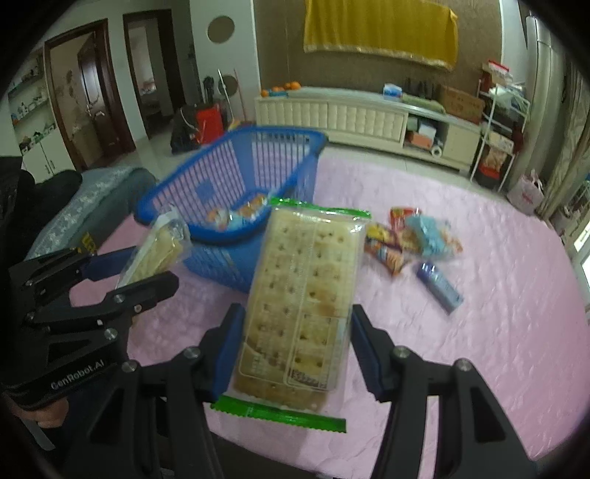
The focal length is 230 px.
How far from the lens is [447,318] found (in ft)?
0.808

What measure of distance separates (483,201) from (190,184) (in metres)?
0.550

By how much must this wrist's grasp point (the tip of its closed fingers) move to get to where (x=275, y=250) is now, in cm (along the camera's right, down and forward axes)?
(-1.4, -3.9, 0.7)

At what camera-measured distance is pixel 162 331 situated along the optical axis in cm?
26.1

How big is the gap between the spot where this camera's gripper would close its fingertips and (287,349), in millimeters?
24

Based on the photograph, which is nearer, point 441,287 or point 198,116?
point 441,287

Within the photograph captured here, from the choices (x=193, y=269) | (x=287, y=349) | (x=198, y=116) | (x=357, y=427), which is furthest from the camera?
(x=198, y=116)

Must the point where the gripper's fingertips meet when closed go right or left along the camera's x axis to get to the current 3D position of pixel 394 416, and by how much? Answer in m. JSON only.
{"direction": "right", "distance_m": 0.027}

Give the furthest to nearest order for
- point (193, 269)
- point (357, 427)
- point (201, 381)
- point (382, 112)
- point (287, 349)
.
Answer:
point (382, 112)
point (193, 269)
point (357, 427)
point (287, 349)
point (201, 381)

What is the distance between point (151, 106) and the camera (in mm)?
2254

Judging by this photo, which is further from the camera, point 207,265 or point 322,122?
point 322,122

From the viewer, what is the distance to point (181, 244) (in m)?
0.147

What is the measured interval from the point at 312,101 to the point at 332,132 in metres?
0.255

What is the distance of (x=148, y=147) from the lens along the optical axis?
1.813 m

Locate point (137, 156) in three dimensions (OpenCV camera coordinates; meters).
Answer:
(-1.624, -0.998, 1.746)

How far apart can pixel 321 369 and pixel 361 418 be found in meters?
0.161

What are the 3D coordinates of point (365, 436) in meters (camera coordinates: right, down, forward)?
(0.074, 0.198, 0.179)

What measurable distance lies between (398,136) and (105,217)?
5.145 feet

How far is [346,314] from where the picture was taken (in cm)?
11.5

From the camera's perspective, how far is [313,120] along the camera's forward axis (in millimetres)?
1331

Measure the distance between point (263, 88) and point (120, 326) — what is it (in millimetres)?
1987

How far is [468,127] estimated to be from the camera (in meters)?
0.963

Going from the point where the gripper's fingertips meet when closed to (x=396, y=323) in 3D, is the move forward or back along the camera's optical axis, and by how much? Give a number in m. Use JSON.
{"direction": "forward", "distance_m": 0.123}

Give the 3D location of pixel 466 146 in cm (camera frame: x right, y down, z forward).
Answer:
(112.7, -71.9, 107.1)

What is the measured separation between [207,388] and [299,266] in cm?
8.4

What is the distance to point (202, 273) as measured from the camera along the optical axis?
0.974ft

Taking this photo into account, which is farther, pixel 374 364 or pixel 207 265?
pixel 207 265
